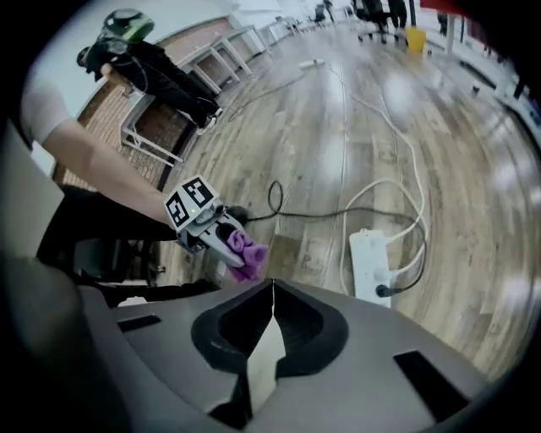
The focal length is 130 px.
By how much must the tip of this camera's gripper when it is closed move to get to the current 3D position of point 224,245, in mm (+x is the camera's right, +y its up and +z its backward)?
(-84, 2, -121)

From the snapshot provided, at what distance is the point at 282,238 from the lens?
0.434 metres

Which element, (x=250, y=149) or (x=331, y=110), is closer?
(x=331, y=110)

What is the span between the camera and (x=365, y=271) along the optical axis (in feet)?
0.878

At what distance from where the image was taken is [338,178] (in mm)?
392

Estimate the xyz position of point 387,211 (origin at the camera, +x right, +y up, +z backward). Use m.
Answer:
(0.330, 0.021, -0.296)

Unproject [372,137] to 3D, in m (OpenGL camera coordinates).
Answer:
(0.372, 0.304, -0.359)

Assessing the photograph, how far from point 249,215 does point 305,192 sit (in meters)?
0.244

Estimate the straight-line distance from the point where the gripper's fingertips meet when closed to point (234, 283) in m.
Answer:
0.454

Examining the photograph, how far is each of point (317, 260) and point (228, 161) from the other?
28.31 inches

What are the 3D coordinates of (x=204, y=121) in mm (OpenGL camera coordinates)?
(-689, 981, -1018)

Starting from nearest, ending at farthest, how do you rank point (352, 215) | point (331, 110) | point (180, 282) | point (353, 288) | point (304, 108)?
1. point (353, 288)
2. point (352, 215)
3. point (331, 110)
4. point (304, 108)
5. point (180, 282)

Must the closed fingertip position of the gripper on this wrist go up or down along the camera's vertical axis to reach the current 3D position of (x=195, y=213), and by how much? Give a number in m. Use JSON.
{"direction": "up", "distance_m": 0.061}

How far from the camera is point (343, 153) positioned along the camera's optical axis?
15.82 inches

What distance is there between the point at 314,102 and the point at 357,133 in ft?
1.127

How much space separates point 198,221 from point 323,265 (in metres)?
0.341

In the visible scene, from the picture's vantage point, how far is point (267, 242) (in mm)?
457

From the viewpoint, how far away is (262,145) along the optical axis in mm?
612

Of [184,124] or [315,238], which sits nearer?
[315,238]

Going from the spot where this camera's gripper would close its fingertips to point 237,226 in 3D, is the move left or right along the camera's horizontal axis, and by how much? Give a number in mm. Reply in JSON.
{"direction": "left", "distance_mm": 72}

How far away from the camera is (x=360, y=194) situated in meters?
0.345

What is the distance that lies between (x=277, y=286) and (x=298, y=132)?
638 millimetres

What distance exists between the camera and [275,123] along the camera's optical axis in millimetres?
619

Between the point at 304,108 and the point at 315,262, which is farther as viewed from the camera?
the point at 304,108

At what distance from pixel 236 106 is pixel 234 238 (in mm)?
1374

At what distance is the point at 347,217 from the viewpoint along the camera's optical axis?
350 mm

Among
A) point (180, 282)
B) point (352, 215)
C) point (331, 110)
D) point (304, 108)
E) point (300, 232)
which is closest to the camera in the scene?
point (352, 215)
